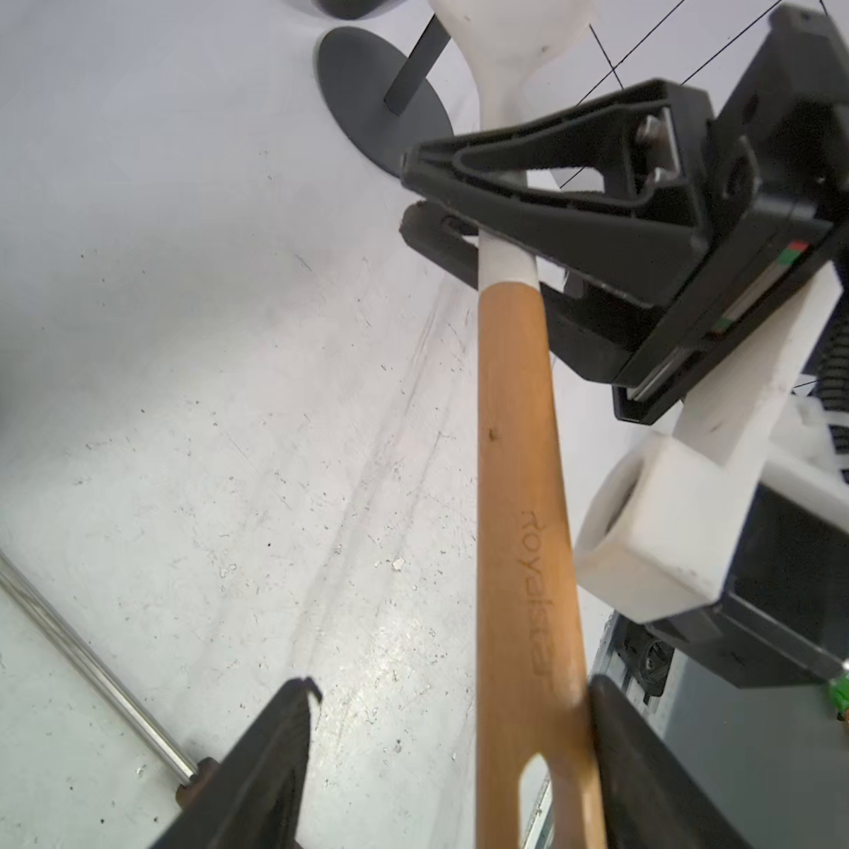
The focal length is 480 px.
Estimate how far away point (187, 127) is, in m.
0.298
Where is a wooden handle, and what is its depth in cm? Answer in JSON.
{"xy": [530, 644], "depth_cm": 9.1}
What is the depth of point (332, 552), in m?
0.286
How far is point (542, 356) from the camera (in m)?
0.118
